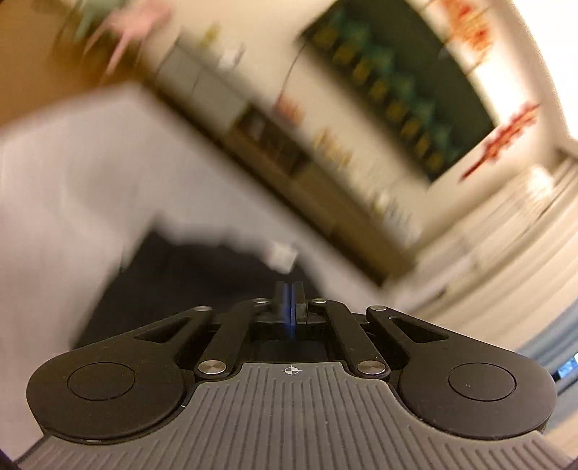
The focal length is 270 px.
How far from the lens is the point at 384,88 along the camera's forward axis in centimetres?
165.1

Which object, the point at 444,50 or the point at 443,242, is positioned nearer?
the point at 444,50

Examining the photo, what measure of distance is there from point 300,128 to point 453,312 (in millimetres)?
2059

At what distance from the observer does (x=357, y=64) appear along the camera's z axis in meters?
1.58

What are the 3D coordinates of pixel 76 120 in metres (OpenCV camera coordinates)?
(-0.334, -0.170, 0.292)

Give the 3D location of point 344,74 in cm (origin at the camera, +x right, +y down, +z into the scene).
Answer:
(35.2, -107.5, 162.6)

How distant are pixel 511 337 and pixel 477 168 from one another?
148.6cm

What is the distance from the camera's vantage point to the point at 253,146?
166.6cm

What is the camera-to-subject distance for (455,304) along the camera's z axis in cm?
213.8

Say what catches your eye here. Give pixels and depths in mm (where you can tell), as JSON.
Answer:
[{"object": "long low cabinet", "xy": [289, 159], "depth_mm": 1847}, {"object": "black garment", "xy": [188, 282]}, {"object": "small white tag", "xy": [284, 257]}]

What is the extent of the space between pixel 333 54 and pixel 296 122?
56.5cm

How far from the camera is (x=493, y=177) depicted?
2.01 m

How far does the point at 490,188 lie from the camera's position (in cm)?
208.2

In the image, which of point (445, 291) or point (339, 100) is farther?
point (445, 291)

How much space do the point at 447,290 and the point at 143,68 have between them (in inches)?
131.93

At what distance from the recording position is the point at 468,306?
2.02 meters

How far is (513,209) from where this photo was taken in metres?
1.82
